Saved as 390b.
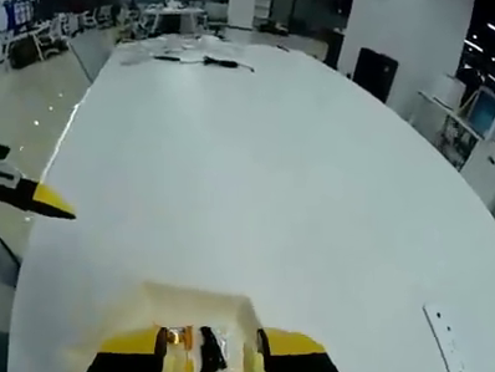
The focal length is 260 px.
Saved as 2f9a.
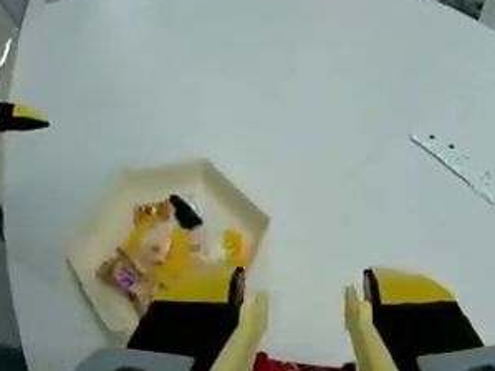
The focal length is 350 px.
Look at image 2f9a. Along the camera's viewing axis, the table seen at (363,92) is 54.9 centimeters out.
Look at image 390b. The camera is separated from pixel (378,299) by 31.6 centimeters.
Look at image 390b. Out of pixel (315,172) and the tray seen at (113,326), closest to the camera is the tray seen at (113,326).
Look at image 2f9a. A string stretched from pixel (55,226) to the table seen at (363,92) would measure 51.0 centimeters.
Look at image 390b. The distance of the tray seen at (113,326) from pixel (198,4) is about 601.7 centimeters.
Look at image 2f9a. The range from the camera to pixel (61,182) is 43.6 centimeters.
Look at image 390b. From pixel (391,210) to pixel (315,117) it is 35.9 centimeters.
